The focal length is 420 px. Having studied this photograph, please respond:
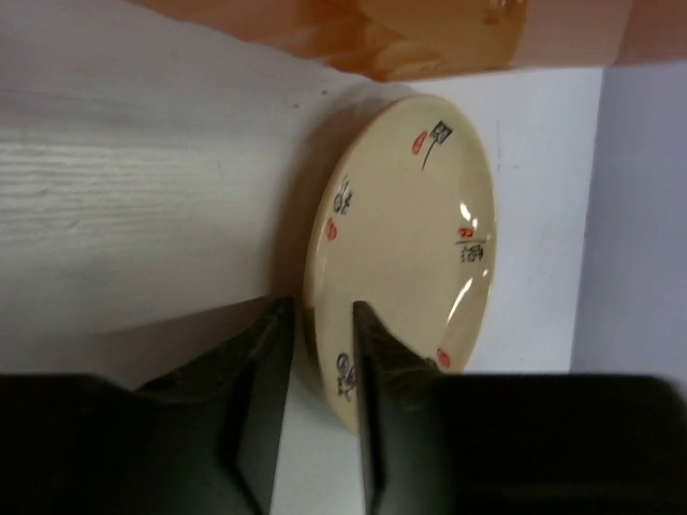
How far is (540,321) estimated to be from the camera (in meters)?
0.397

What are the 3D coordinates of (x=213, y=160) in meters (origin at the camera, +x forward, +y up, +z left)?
(0.122, 0.029, 0.036)

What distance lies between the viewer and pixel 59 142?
0.307ft

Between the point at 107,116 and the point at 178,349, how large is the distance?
6.5 centimetres

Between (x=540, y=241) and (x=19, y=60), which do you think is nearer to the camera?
(x=19, y=60)

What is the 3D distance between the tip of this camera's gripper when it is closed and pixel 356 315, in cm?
2.7

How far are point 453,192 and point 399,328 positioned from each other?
0.256 feet

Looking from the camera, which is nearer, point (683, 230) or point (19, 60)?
point (19, 60)

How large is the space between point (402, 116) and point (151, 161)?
103 millimetres

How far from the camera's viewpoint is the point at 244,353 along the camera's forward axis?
3.72 inches

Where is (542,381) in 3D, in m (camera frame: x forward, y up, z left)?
(0.035, -0.010, -0.017)

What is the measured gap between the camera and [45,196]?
9.3 centimetres

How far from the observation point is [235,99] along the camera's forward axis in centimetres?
12.5

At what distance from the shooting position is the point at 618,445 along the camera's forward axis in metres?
0.031

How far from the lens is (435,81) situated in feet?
0.677

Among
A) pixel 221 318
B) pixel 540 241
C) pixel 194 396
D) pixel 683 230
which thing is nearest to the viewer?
pixel 194 396

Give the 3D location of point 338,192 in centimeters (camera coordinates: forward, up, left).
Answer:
(15.0, 2.5, -0.1)

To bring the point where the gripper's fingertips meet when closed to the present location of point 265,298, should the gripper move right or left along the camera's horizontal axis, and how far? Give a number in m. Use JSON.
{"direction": "left", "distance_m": 0.019}

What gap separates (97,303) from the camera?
0.341 ft

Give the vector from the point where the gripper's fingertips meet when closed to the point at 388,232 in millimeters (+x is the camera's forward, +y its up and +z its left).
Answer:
(38, 30, -29)

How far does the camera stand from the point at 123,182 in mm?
105

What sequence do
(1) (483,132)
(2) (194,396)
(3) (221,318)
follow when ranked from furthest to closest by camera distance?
(1) (483,132), (3) (221,318), (2) (194,396)

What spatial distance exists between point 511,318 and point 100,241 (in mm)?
310

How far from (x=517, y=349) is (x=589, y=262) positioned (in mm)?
264

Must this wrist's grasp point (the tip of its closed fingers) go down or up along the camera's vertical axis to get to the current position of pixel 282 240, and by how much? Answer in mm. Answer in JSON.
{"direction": "up", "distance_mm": 24}
